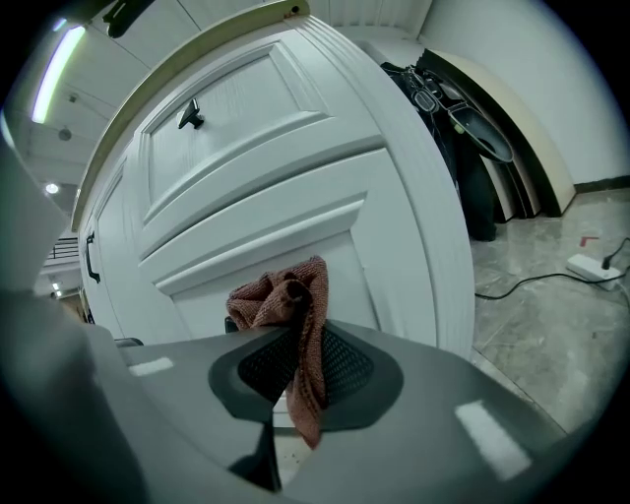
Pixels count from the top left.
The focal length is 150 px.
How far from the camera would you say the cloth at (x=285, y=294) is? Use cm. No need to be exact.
9 centimeters
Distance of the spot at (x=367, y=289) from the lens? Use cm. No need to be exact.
11 centimeters
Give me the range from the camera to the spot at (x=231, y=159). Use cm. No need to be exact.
10 centimeters
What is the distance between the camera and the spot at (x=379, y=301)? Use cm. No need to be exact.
10 centimeters
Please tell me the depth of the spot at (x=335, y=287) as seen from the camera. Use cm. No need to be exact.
11 centimeters
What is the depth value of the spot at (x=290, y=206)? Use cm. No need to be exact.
10 centimeters
